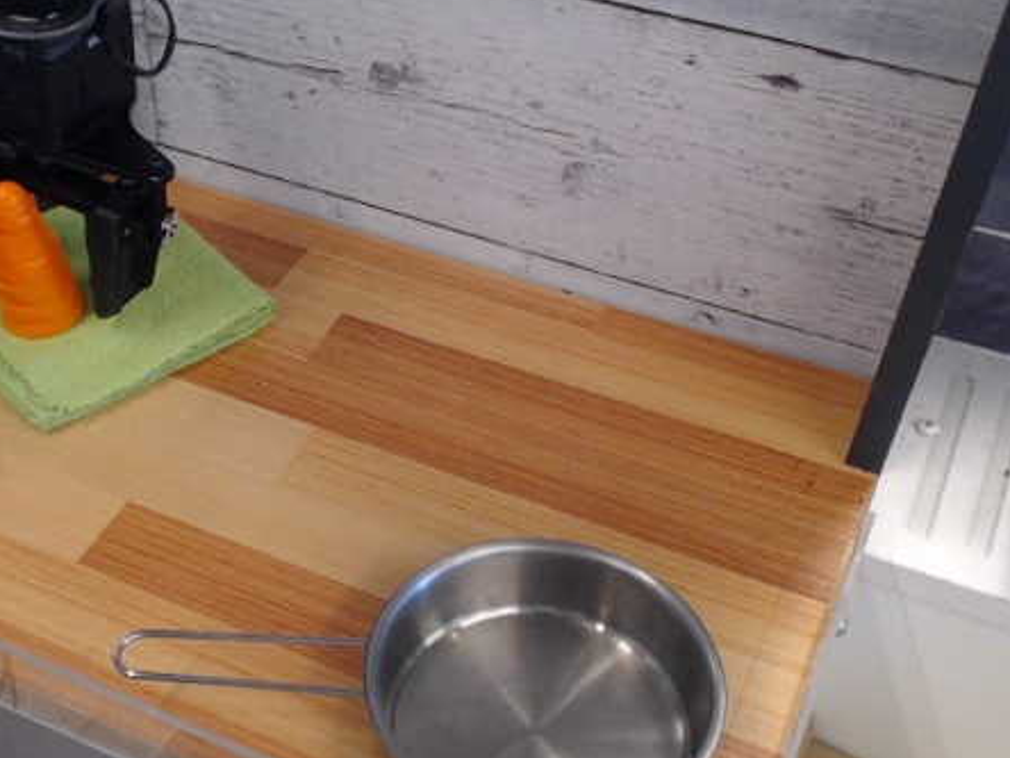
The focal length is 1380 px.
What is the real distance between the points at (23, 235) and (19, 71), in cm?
9.6
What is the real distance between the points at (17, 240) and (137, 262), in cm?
5.8
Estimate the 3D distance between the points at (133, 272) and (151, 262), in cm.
0.8
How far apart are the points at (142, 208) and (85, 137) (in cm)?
3.0
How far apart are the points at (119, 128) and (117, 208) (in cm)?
3.0
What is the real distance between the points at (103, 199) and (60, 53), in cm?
5.4
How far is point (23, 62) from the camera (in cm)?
44.9
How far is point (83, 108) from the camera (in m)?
0.469
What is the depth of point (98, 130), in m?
0.479
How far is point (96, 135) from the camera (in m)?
0.477
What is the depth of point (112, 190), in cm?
47.5
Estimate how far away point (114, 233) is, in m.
0.474
